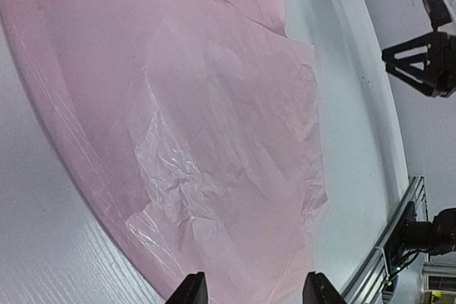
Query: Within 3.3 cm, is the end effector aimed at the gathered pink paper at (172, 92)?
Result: nope
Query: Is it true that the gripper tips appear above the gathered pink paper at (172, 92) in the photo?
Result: nope
